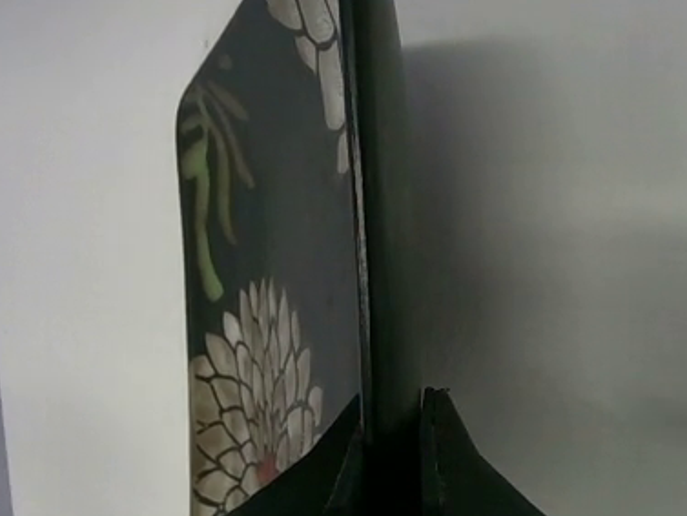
lens-to-plate located at (272, 236) distance: 8.0 inches.
viewer distance to the point at (569, 467): 6.9 inches.
foreground pick, the point at (347, 493) vs the point at (593, 81): The point at (347, 493).
extra depth of the point at (451, 101) over the point at (602, 268): 1.3 inches.
the point at (294, 212) to the plate located at (272, 236) dist: 0.7 inches.
depth order the point at (42, 440) vs the point at (294, 212) - farther: The point at (42, 440).
point-to-point distance the point at (42, 440)–the point at (451, 101): 14.1 inches.
